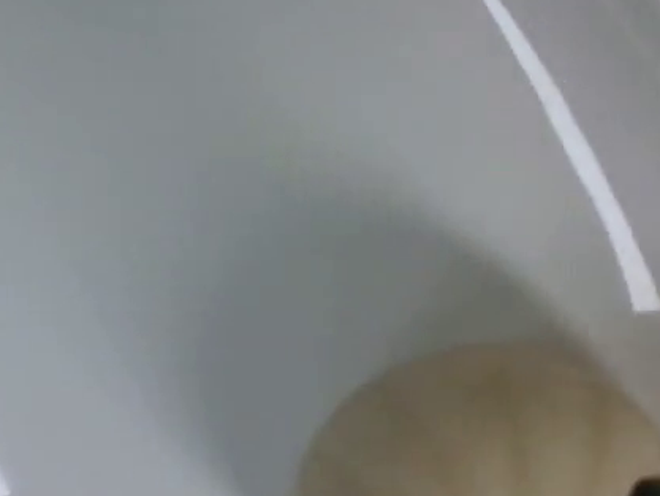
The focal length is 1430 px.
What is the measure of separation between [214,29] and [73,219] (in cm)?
3.8

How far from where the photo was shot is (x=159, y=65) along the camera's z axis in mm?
216

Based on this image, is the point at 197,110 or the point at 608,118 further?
the point at 197,110

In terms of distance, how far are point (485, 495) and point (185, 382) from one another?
0.206 feet

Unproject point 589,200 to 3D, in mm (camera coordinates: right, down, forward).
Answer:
(35, -6, 197)

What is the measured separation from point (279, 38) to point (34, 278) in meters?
0.06

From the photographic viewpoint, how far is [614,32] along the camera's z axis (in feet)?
0.60

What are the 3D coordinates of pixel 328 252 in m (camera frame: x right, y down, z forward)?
(0.000, 0.001, 0.212)

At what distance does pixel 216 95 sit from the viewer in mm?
214

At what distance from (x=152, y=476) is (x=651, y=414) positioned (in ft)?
0.25

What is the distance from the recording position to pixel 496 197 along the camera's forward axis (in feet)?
0.67

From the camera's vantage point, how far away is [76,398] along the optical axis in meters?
0.23

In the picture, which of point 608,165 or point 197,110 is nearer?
point 608,165

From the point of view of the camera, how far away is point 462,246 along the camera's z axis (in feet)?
0.68

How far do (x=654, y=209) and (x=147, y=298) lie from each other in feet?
0.25

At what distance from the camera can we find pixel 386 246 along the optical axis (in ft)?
0.69

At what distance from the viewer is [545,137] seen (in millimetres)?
197

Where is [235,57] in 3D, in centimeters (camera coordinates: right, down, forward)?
(-1.4, -2.8, 21.3)

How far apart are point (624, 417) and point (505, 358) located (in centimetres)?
1.7

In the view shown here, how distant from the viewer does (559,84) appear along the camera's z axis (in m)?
0.19
